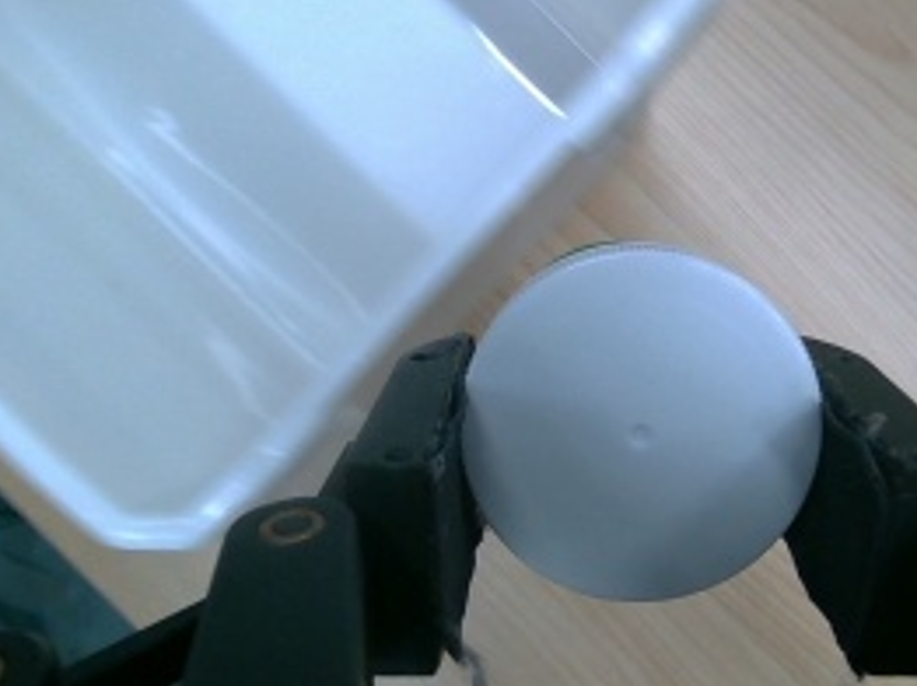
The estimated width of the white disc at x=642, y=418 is 4.0 cm.
